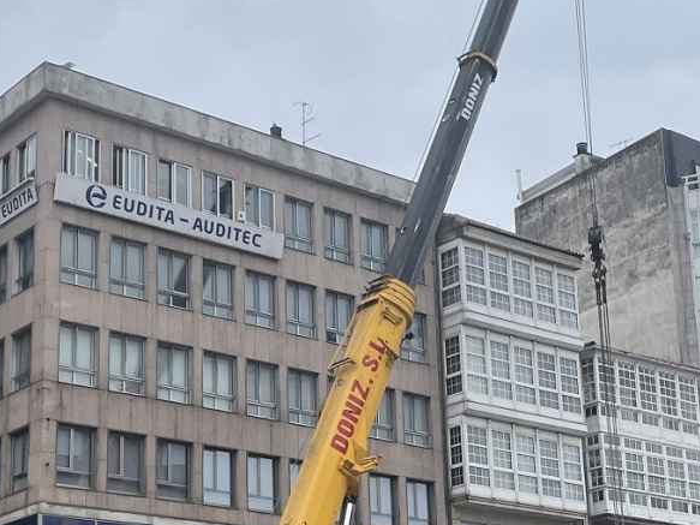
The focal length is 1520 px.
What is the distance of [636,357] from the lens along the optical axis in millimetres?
57862

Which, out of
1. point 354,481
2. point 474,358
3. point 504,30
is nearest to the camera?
point 354,481

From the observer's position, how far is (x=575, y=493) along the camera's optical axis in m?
53.6

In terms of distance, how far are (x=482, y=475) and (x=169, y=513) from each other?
482 inches

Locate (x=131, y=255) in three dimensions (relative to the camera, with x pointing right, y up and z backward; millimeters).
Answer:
(-6498, 201, -45224)

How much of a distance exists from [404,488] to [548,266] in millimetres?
11756

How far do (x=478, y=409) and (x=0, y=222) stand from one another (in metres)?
17.0

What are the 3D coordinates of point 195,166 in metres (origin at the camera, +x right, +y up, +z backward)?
(-4.84, 2.98, -47.72)

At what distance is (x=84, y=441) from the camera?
138 feet

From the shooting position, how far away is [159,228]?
150 feet

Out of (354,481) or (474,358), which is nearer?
(354,481)

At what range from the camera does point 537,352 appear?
54464 millimetres

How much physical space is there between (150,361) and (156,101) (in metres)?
8.46

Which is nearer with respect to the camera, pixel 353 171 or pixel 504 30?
pixel 504 30

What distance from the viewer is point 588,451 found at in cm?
5532

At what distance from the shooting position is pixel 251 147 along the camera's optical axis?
49331mm

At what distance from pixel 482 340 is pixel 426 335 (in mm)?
1997

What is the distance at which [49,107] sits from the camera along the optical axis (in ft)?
147

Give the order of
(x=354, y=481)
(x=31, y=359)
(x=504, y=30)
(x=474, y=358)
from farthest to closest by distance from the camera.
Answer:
(x=474, y=358)
(x=31, y=359)
(x=504, y=30)
(x=354, y=481)

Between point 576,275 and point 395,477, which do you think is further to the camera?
point 576,275

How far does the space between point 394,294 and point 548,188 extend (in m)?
42.5

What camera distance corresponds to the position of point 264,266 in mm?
48399

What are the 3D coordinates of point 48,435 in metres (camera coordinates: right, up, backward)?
(-8.21, -4.71, -41.11)
